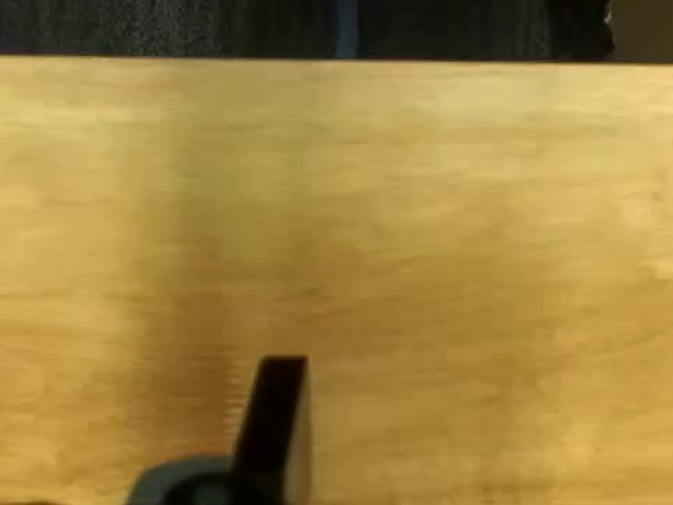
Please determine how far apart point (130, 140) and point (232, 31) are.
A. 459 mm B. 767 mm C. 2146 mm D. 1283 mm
B
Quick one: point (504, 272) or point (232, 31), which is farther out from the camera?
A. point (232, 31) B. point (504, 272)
A
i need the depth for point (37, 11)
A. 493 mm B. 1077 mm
B
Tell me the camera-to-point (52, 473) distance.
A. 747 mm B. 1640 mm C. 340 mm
C
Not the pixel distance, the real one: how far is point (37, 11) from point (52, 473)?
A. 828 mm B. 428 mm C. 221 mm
A
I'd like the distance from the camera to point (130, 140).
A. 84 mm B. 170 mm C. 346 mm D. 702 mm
C
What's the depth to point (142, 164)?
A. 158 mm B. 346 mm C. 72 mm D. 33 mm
B
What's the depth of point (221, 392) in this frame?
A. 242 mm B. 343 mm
B
